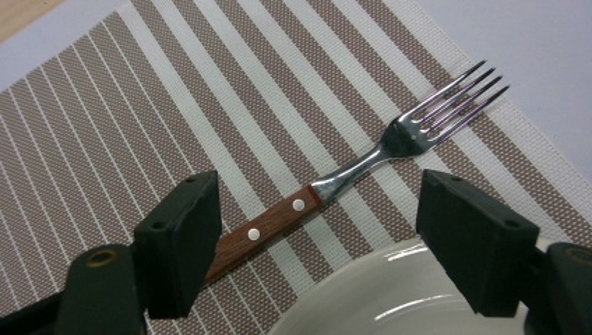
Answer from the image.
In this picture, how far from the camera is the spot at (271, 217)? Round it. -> 6in
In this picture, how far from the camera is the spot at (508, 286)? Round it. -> 3in
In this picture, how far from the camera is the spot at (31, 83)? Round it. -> 8in
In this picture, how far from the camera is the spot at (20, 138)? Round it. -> 8in
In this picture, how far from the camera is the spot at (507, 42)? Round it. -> 7in
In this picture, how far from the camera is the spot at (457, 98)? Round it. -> 6in
